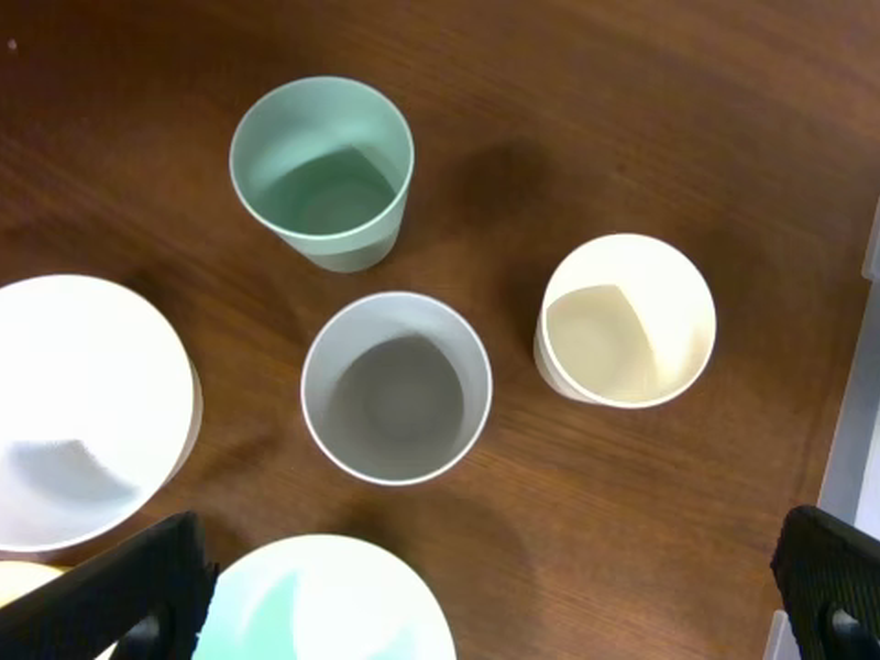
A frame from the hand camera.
- If the photo is flipped horizontally, on which side of the mint-green cup at (321, 147) would the white plastic cup at (627, 312) appear: right or left?
A: left
B: right
- A: left
- If the mint-green cup at (321, 147) were knocked directly away from the white plastic cup at (627, 312), would it slide toward the right or left edge of the picture?
A: right
B: left
- B: left
